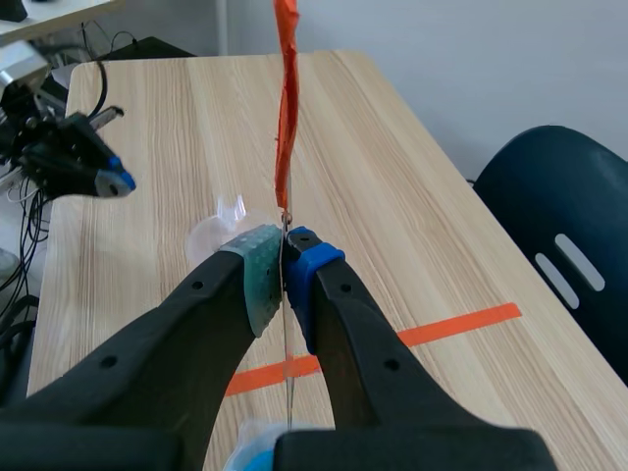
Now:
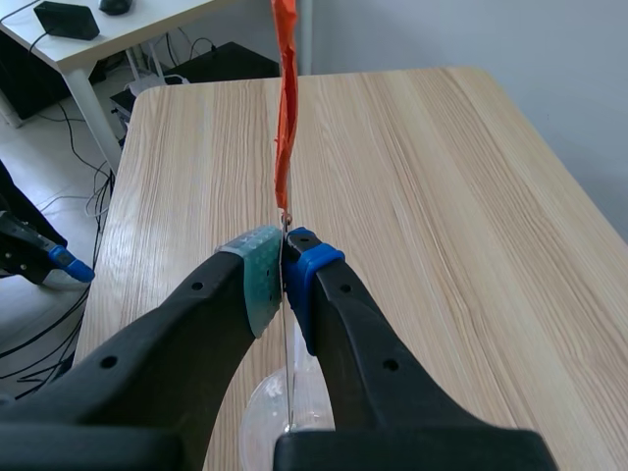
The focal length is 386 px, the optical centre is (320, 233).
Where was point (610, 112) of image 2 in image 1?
[463, 91]
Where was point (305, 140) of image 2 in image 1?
[224, 105]
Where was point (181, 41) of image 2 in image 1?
[98, 37]
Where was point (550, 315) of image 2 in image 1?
[402, 211]
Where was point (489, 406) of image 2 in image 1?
[358, 263]
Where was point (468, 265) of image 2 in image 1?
[347, 184]
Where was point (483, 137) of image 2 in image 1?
[362, 103]
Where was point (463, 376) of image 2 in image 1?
[342, 248]
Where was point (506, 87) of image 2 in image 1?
[390, 74]
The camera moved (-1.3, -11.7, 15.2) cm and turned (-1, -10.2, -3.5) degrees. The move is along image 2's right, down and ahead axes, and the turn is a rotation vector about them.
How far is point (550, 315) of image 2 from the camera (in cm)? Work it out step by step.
Match in image 1: (402, 211)
Lens distortion: small
With the camera's turn undone = (402, 211) rotated by (1, 10.2, 3.5) degrees = (479, 210)
Parallax in y = 210 - 315 = -105 px
Pixels from centre = 210 - 233 = -23 px
Depth = (focal length · move down - pixels from centre · move ahead) / parallax = (386 · (-11.7) - (-23) · 15.2) / (-105) = (-4516.2 - (-349.6)) / (-105) = -4166.6 / (-105) = 39.7 cm
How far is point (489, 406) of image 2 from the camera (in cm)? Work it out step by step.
Match in image 1: (358, 263)
Lens distortion: small
With the camera's turn undone = (358, 263) rotated by (1, 10.2, 3.5) degrees = (427, 262)
Parallax in y = 262 - 406 = -144 px
Pixels from centre = 262 - 233 = 29 px
Depth = (focal length · move down - pixels from centre · move ahead) / parallax = (386 · (-11.7) - 29 · 15.2) / (-144) = (-4516.2 - 440.8) / (-144) = -4957 / (-144) = 34.4 cm
